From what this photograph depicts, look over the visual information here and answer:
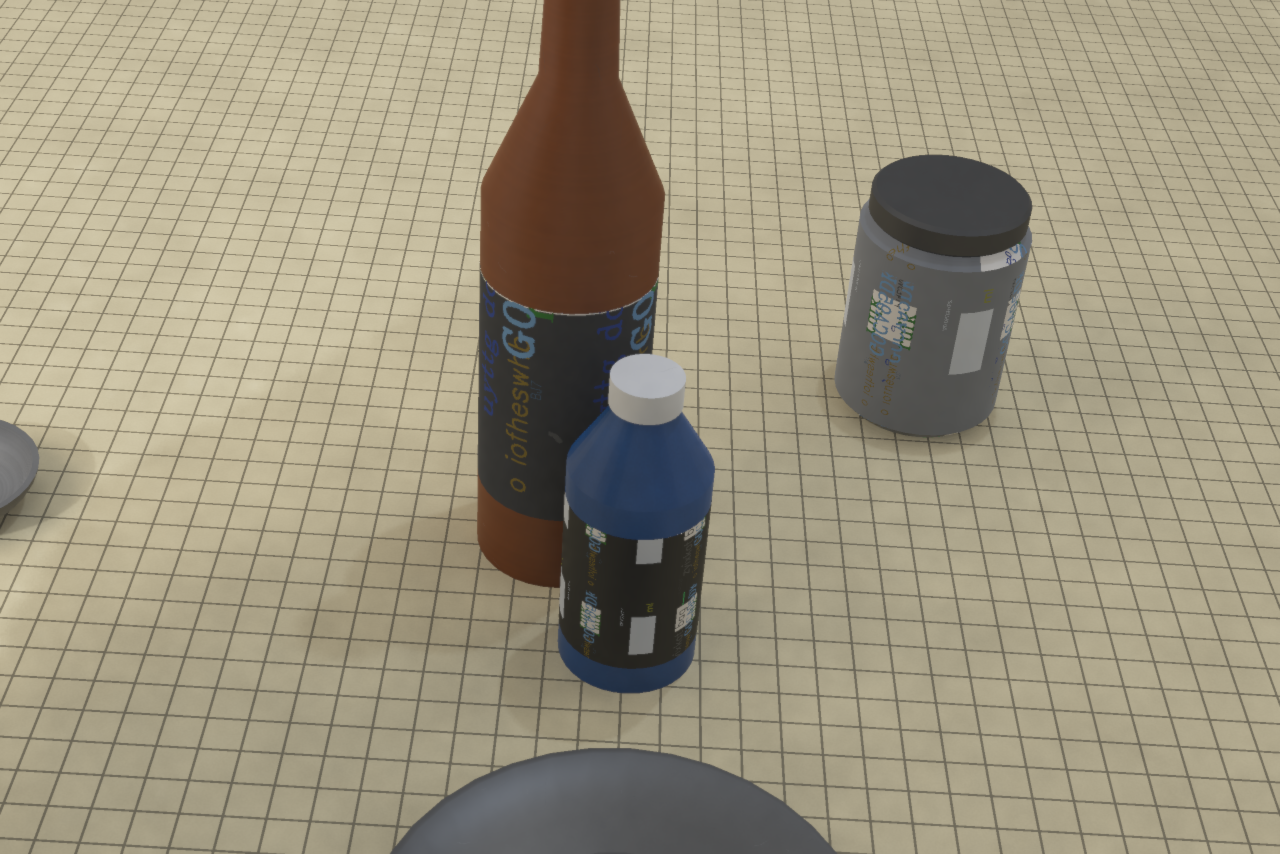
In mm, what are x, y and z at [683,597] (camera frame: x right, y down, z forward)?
(18, 71, 740)

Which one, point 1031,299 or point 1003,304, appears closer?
point 1003,304

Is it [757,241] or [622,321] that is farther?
[757,241]

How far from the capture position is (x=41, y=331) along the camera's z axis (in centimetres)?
94.8

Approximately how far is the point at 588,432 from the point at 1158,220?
0.550 m

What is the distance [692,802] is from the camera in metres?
0.698

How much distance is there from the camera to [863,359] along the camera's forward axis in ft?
2.975

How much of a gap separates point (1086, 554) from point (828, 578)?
130mm

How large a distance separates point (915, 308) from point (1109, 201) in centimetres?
32.5

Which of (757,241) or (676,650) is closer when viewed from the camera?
(676,650)

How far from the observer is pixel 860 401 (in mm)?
920

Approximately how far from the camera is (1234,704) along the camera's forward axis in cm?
78.0

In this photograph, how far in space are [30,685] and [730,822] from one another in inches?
11.76

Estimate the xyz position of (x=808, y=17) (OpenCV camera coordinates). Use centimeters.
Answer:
(12.7, -30.8, 133.6)

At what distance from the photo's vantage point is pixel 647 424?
27.32 inches

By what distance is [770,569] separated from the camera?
832 millimetres

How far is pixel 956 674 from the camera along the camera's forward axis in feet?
2.572

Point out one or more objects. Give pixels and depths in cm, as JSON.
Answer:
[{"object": "jar", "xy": [933, 294], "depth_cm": 86.3}]
